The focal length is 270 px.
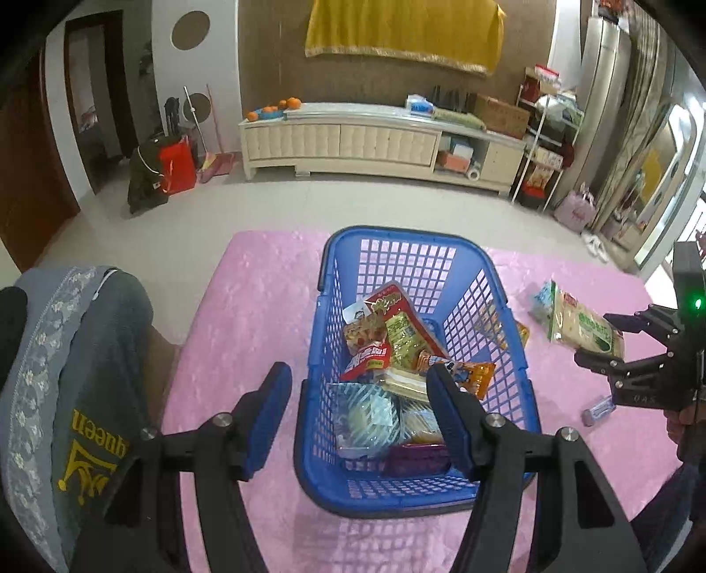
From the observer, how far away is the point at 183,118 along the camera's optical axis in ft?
4.034

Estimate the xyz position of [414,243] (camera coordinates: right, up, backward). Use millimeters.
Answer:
(60, 54, -280)

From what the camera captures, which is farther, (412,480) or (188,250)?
(188,250)

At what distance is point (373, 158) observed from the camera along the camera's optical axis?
1.357 m

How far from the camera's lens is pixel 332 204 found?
1.266m

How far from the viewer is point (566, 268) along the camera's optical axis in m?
0.458

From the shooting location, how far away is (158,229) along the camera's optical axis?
1.121 metres

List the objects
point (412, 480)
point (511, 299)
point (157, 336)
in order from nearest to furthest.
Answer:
point (412, 480) < point (511, 299) < point (157, 336)

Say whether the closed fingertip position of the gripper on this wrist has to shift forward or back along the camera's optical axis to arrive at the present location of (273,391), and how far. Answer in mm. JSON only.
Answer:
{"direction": "back", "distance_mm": 34}

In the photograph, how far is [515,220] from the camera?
1.349 meters

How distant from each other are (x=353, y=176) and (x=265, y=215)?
1.885 feet

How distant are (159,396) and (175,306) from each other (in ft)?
1.500

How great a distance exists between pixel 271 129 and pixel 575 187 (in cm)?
192.6

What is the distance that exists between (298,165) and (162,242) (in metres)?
0.842

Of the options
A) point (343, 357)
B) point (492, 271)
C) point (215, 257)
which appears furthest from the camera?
point (215, 257)

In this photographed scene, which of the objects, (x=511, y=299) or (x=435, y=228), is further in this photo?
(x=435, y=228)

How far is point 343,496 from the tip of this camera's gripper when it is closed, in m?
0.081

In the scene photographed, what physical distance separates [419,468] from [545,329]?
0.296 meters

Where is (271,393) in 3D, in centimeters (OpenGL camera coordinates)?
(-3.2, -3.7, -9.3)

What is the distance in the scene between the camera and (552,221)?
4.666ft

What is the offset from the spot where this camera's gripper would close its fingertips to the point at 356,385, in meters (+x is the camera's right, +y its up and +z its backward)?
(-0.001, -0.047, -0.106)

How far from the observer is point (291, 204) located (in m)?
1.256

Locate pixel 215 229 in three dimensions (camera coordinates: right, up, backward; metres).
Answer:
(-0.669, 0.306, -1.124)

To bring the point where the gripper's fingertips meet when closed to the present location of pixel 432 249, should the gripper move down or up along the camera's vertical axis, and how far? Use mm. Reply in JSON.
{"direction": "up", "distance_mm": 84}

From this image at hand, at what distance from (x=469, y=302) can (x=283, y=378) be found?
23.9cm

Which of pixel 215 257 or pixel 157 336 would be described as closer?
pixel 157 336

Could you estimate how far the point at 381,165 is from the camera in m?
1.379
